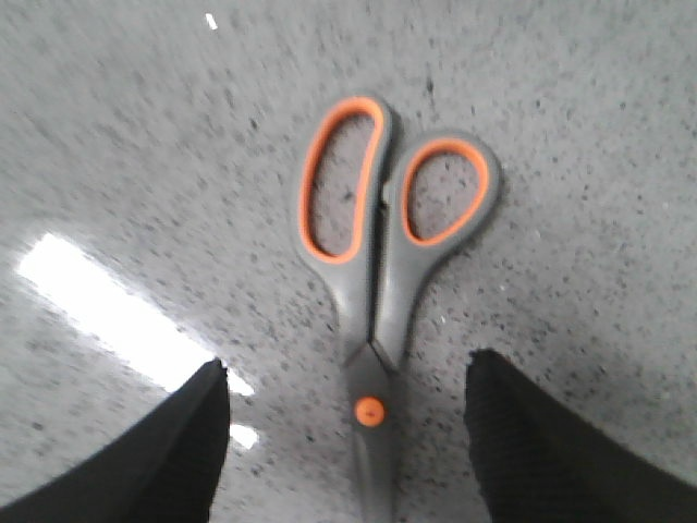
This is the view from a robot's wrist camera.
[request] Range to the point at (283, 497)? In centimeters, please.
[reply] ~19.5 cm
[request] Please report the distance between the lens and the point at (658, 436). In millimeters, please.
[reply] ~198 mm
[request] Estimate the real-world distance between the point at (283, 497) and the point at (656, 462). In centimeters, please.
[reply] ~13.6 cm
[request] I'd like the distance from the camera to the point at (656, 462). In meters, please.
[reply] ~0.196 m
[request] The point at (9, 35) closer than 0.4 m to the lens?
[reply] yes
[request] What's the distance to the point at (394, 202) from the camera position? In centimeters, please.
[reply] ~20.0 cm
